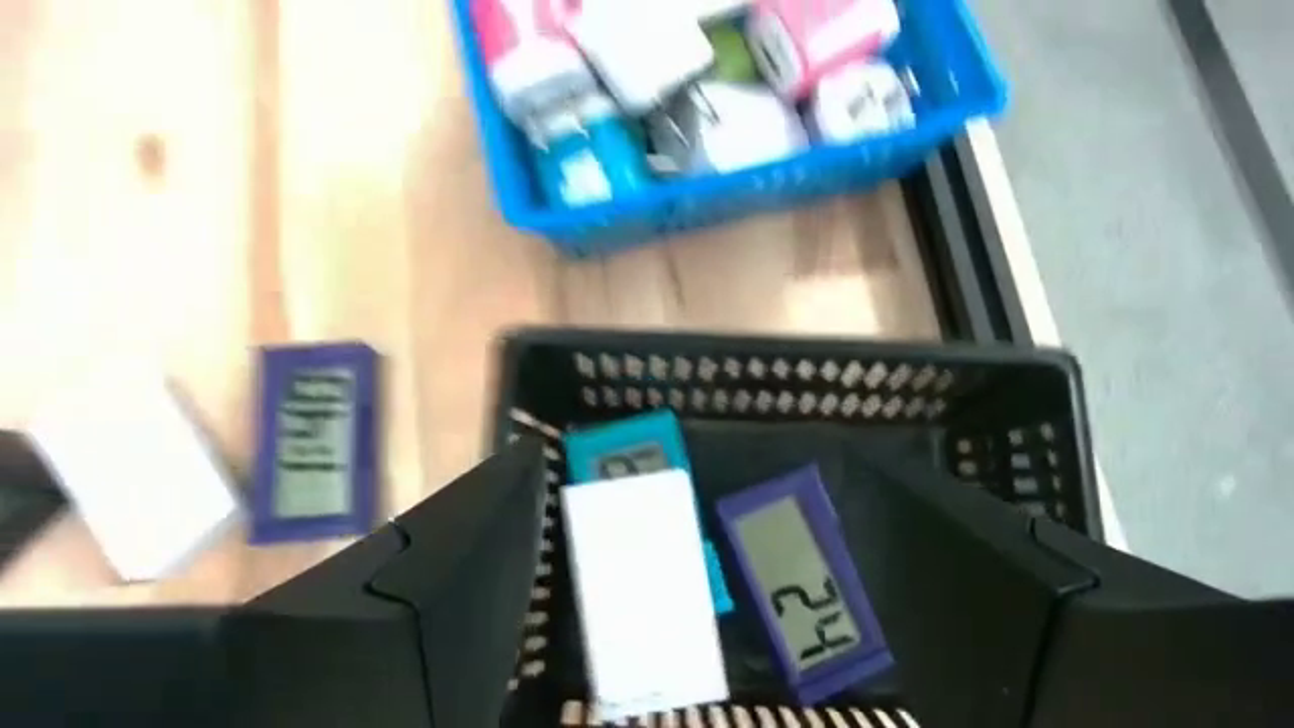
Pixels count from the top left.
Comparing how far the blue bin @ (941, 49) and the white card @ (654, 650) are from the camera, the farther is the blue bin.
